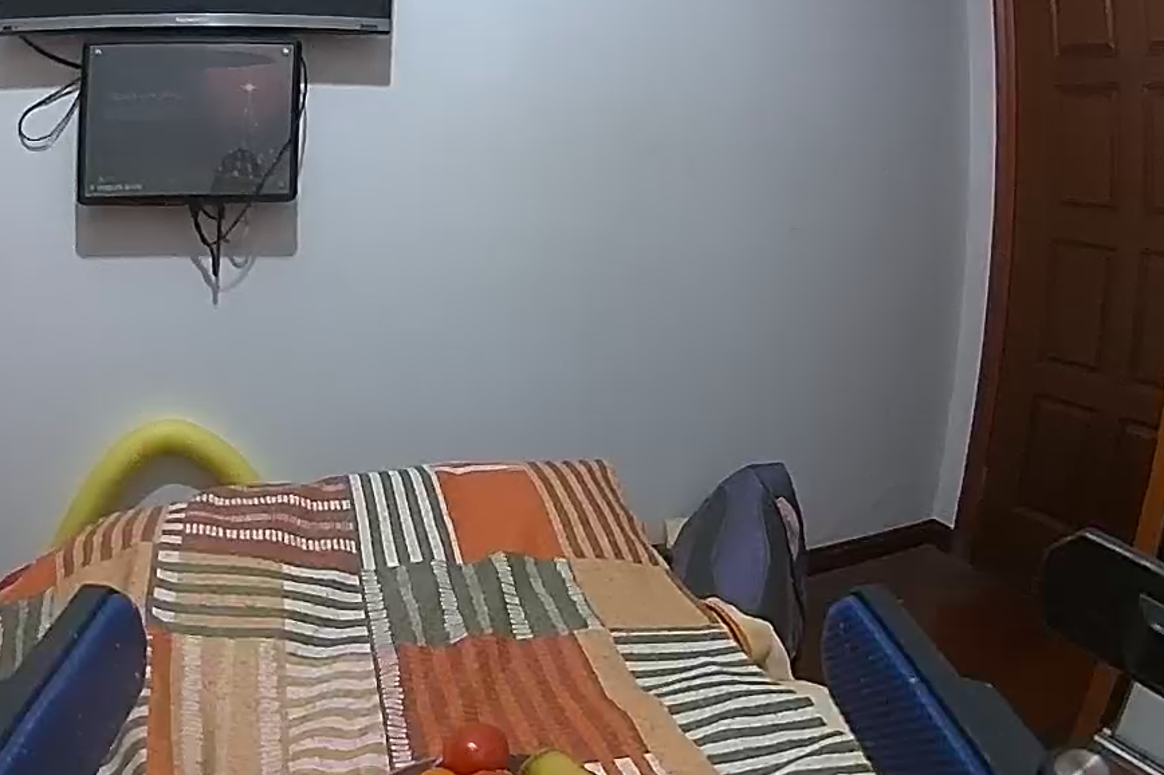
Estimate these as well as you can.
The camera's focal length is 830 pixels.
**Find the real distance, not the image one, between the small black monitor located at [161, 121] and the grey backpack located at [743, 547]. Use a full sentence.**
As the crow flies, the small black monitor located at [161, 121] to the grey backpack located at [743, 547] is 1.413 m.

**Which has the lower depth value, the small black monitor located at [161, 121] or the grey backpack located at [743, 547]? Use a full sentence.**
Of the small black monitor located at [161, 121] and the grey backpack located at [743, 547], nearest the camera position is the small black monitor.

